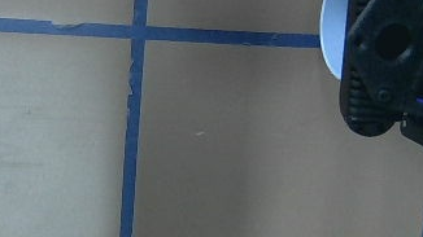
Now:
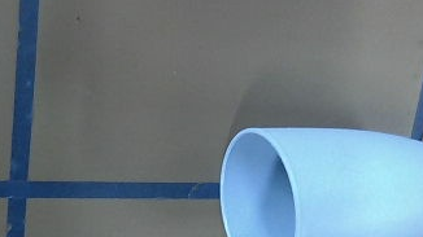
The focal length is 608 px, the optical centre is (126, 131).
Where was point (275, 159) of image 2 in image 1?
[338, 10]
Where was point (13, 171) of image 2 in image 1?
[135, 18]
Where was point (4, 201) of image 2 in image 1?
[128, 41]
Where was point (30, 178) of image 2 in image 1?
[148, 23]
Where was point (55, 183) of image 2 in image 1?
[165, 28]
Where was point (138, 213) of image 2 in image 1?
[229, 55]
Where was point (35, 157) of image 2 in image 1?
[151, 7]
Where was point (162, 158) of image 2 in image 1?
[248, 11]
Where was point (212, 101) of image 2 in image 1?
out of view
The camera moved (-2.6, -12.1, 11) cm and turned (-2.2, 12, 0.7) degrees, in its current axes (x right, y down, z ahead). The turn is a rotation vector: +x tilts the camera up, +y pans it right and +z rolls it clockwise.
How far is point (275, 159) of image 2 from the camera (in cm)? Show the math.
In image 1: (338, 10)
Lens distortion: small
Corrected for the turn = (338, 10) rotated by (2.2, -12, -0.7) degrees = (203, -10)
Disparity in y = -10 − 159 = -169 px
Pixels from centre = -10 − 131 = -141 px
Depth = (focal length × move down − pixels from centre × move ahead) ÷ disparity = (608 × (-12.1) − (-141) × 11) ÷ (-169) = (-7356.8 − (-1551)) ÷ (-169) = -5805.8 ÷ (-169) = 34.4 cm
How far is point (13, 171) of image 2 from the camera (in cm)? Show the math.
In image 1: (135, 18)
Lens distortion: small
Corrected for the turn = (135, 18) rotated by (2.2, -12, -0.7) degrees = (4, -8)
Disparity in y = -8 − 171 = -179 px
Pixels from centre = -8 − 131 = -139 px
Depth = (focal length × move down − pixels from centre × move ahead) ÷ disparity = (608 × (-12.1) − (-139) × 11) ÷ (-179) = (-7356.8 − (-1529)) ÷ (-179) = -5827.8 ÷ (-179) = 32.6 cm
